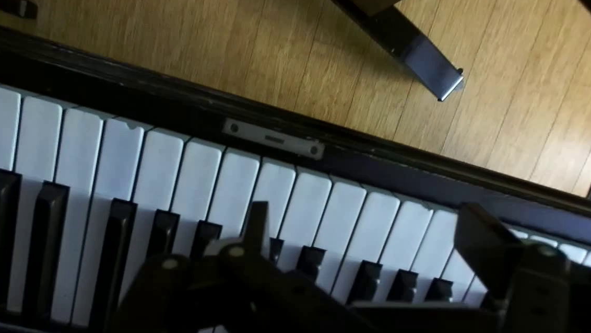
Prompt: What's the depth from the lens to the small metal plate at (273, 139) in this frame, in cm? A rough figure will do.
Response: 25 cm

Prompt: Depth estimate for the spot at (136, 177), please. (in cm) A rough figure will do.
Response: 23 cm

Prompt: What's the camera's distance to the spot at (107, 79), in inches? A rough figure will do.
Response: 9 in

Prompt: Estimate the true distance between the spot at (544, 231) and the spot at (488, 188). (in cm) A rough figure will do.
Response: 5 cm

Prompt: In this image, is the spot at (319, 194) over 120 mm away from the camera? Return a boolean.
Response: True

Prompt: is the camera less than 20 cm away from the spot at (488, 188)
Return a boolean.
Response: False

